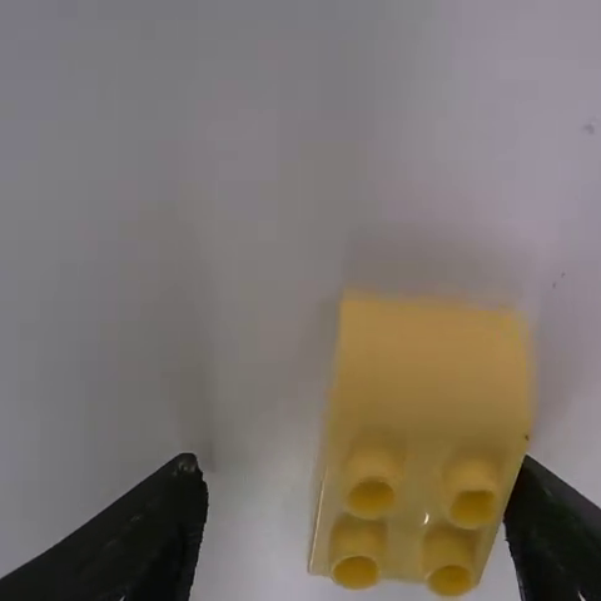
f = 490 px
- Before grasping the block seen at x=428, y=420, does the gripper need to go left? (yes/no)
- No
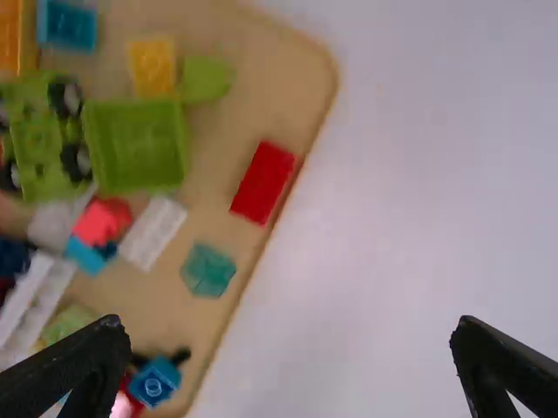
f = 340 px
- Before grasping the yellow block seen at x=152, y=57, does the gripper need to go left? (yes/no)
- Yes
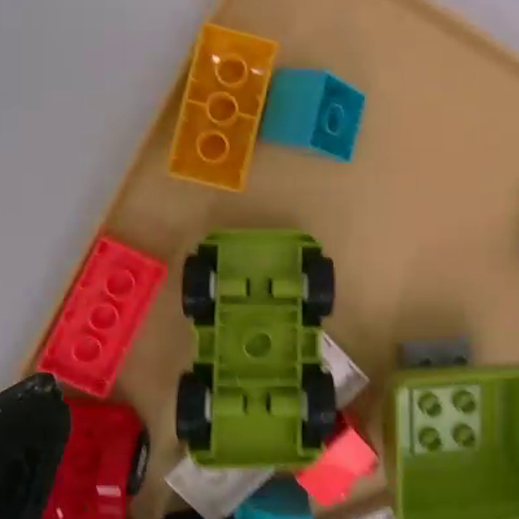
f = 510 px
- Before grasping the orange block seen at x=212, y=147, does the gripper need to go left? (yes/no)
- Yes
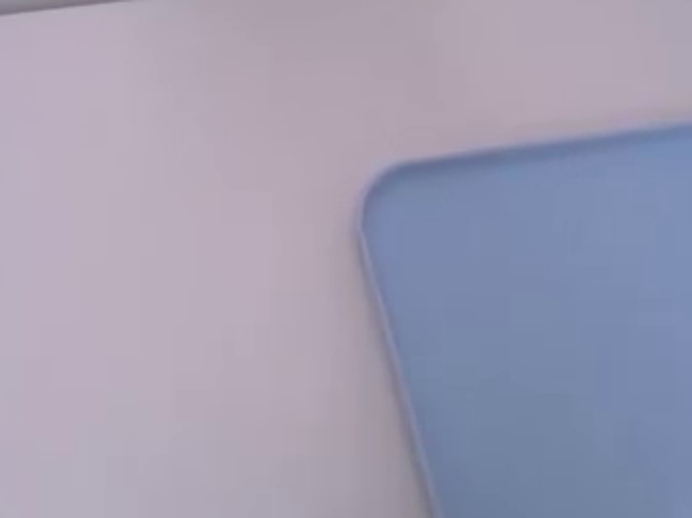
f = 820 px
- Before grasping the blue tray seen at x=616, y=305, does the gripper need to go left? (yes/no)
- No
